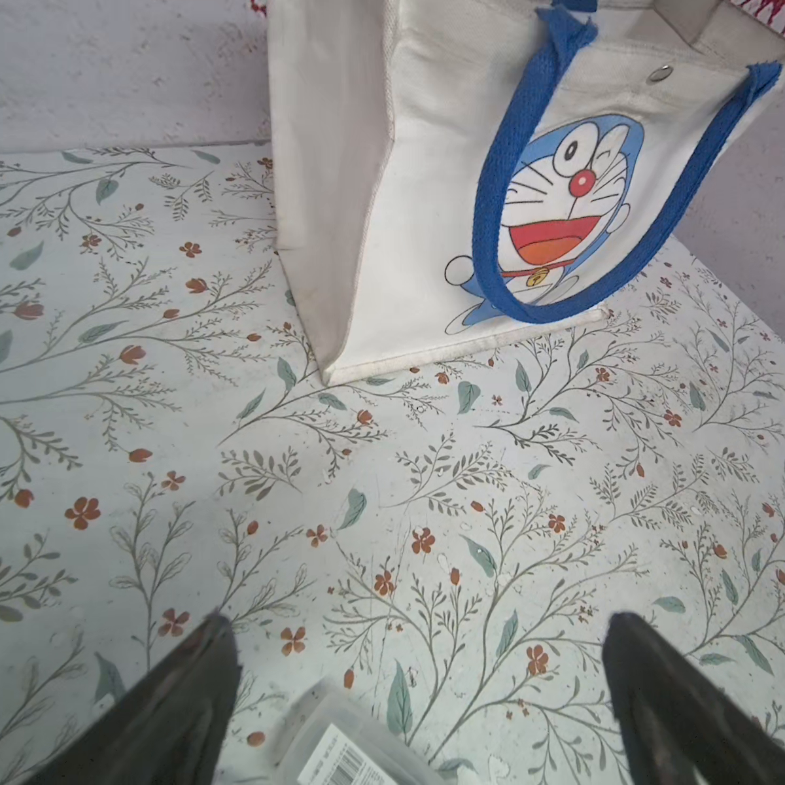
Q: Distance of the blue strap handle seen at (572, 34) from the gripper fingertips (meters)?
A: 0.204 meters
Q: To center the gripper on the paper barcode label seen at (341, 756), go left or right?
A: left
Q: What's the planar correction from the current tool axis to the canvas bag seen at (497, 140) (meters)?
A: right 0.030 meters and up 0.092 meters
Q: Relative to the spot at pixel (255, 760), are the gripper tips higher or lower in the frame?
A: higher
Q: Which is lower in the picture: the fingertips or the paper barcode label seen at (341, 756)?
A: the paper barcode label seen at (341, 756)
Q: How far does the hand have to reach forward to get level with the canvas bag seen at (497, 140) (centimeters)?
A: 17.8 centimeters
